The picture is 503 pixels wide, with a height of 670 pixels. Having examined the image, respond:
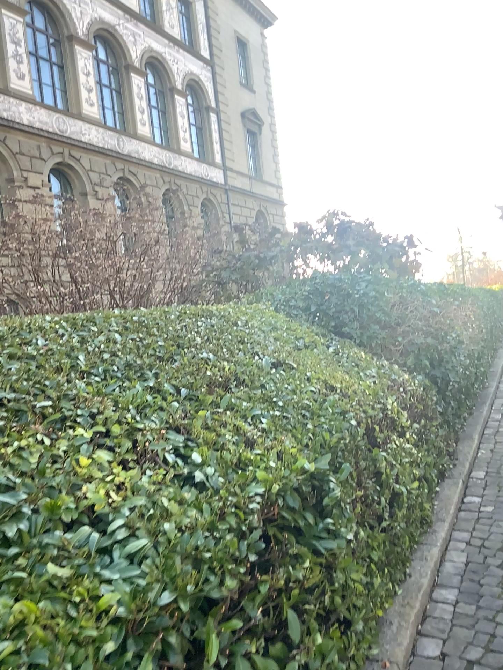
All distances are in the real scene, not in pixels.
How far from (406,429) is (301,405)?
114 cm

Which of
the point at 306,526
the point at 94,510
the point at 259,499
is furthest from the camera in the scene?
the point at 306,526

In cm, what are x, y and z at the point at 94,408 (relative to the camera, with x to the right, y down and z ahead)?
(-54, 28, 194)

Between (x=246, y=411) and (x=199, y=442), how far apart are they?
420 mm

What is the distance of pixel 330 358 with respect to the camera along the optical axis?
3.44 meters

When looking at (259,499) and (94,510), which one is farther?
(259,499)

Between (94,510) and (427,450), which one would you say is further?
(427,450)

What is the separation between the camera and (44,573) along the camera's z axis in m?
1.23

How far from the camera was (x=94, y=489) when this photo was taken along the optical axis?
1.54 meters

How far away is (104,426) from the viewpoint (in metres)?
1.87

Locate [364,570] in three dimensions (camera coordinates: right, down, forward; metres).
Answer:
(0.53, 1.12, 2.57)

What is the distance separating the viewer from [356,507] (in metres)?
2.57

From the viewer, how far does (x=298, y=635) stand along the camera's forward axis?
5.81 feet

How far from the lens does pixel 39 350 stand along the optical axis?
230 centimetres

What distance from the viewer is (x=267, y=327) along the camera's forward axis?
367 centimetres

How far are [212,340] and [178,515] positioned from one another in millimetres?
1738

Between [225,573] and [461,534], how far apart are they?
2.40 meters

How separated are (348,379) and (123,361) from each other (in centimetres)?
137

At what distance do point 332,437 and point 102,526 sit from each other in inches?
48.7

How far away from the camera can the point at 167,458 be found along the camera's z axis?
5.85ft

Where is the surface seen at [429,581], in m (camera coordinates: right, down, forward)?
(0.93, 1.32, 2.90)

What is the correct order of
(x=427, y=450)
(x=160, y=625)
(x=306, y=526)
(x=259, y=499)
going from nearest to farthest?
(x=160, y=625) < (x=259, y=499) < (x=306, y=526) < (x=427, y=450)
